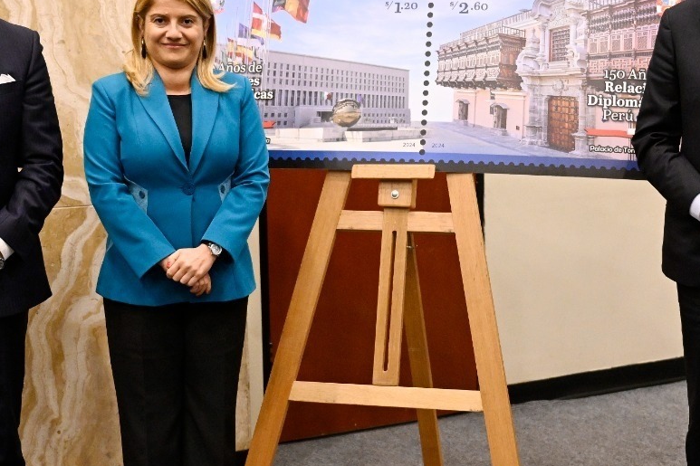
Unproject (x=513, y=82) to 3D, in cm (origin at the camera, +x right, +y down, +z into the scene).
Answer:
(43, -40, 299)

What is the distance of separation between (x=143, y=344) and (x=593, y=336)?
2.46 m

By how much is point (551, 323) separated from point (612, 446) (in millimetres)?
779

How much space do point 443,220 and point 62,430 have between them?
4.84 ft

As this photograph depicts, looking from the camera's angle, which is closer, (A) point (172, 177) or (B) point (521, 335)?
(A) point (172, 177)

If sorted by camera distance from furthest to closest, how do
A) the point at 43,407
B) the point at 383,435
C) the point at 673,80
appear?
the point at 383,435 → the point at 43,407 → the point at 673,80

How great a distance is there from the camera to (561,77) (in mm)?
2971

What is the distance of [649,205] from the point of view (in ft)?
16.2

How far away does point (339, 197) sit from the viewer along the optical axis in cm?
308

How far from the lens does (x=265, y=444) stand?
3.09 metres

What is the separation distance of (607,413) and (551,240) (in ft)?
2.48

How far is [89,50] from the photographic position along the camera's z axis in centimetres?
358

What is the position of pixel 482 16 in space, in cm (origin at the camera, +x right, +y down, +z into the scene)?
(35, -57, 299)

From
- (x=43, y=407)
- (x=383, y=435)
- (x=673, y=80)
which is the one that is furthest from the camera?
(x=383, y=435)

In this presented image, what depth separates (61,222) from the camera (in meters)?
3.59

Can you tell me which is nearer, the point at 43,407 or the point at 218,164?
the point at 218,164

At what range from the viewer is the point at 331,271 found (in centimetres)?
440

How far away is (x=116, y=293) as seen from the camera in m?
2.96

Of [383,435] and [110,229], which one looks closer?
[110,229]

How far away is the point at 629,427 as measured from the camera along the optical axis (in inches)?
171

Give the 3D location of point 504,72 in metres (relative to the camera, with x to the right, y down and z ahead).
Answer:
(0.41, -0.42, 2.99)

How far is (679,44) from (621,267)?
7.67 ft

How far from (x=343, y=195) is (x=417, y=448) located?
4.80ft
